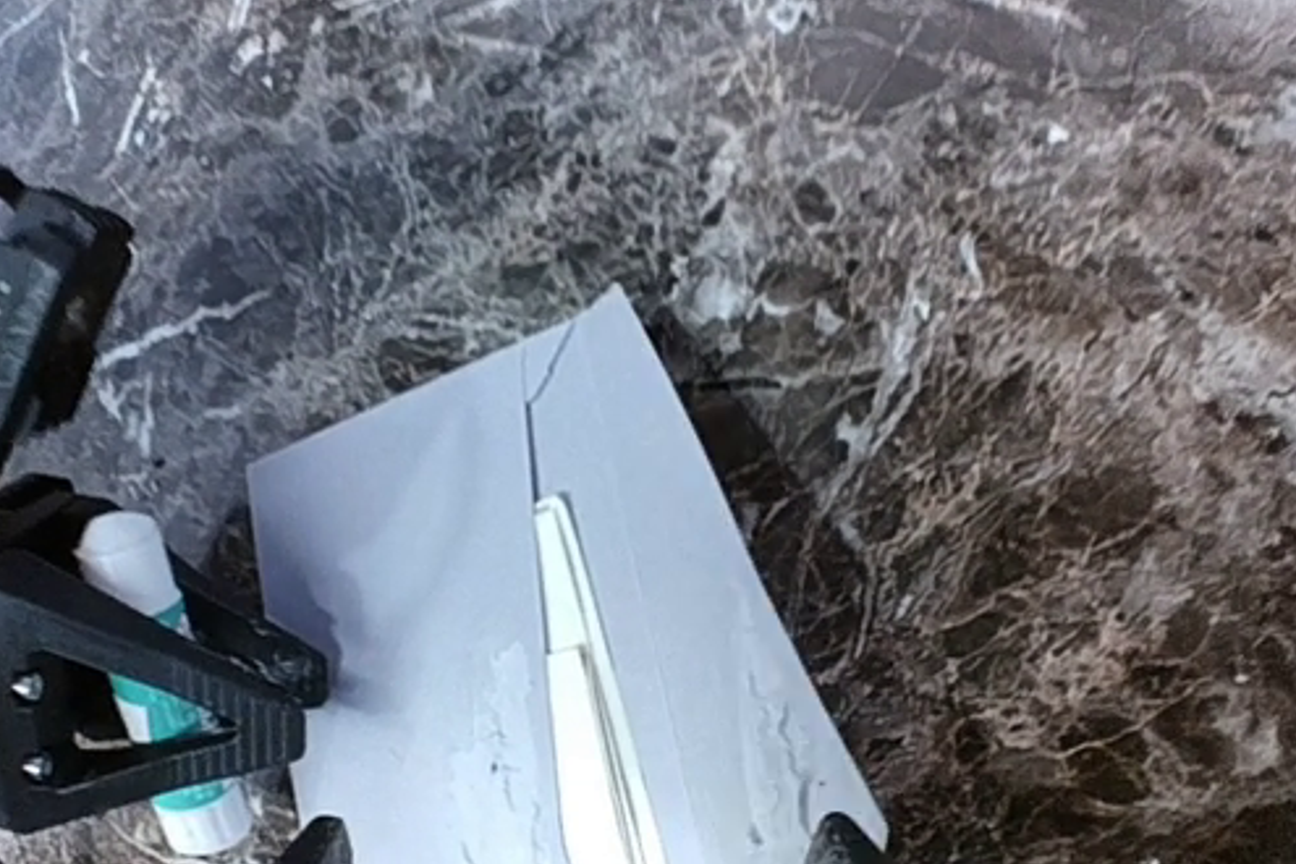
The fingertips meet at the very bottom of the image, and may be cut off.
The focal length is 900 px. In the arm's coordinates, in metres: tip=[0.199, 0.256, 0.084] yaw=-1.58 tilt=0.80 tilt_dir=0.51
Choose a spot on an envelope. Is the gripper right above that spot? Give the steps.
Envelope: at (509, 744)
Going straight down, the gripper lands at: (764, 758)
Offset right in the image ≈ -0.056 m
Offset up in the image ≈ -0.001 m
Image right, in the arm's axes = (cos(yaw), sin(yaw)) = (cos(-1.58), sin(-1.58)) = (-0.009, -1.000)
Image up, in the arm's axes = (-sin(yaw), cos(yaw)) = (1.000, -0.009)
Move = offset right × image right + offset up × image up = -0.056 × (-0.009, -1.000) + (-0.001) × (1.000, -0.009) = (0.000, 0.056) m
Goal = tip + move = (0.199, 0.256) + (0.000, 0.056) = (0.199, 0.312) m
Distance to move = √(0.000² + 0.056²) = 0.056 m
Lined up (within 0.02 m)? 0.056 ≥ 0.02, so no
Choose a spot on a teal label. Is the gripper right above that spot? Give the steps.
Teal label: at (171, 716)
Going straight down, the gripper lands at: (764, 758)
Offset right in the image ≈ -0.127 m
Offset up in the image ≈ 0.002 m
Image right, in the arm's axes = (cos(yaw), sin(yaw)) = (cos(-1.58), sin(-1.58)) = (-0.009, -1.000)
Image up, in the arm's axes = (-sin(yaw), cos(yaw)) = (1.000, -0.009)
Move = offset right × image right + offset up × image up = -0.127 × (-0.009, -1.000) + 0.002 × (1.000, -0.009) = (0.003, 0.127) m
Goal = tip + move = (0.199, 0.256) + (0.003, 0.127) = (0.202, 0.383) m
Distance to move = √(0.003² + 0.127²) = 0.127 m
Lined up (within 0.02 m)? 0.127 ≥ 0.02, so no
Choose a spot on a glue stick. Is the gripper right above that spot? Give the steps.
Glue stick: at (119, 553)
Going straight down, the gripper lands at: (764, 758)
Offset right in the image ≈ -0.126 m
Offset up in the image ≈ 0.039 m
Image right, in the arm's axes = (cos(yaw), sin(yaw)) = (cos(-1.58), sin(-1.58)) = (-0.009, -1.000)
Image up, in the arm's axes = (-sin(yaw), cos(yaw)) = (1.000, -0.009)
Move = offset right × image right + offset up × image up = -0.126 × (-0.009, -1.000) + 0.039 × (1.000, -0.009) = (0.040, 0.126) m
Goal = tip + move = (0.199, 0.256) + (0.040, 0.126) = (0.239, 0.382) m
Distance to move = √(0.040² + 0.126²) = 0.132 m
Lined up (within 0.02 m)? 0.132 ≥ 0.02, so no
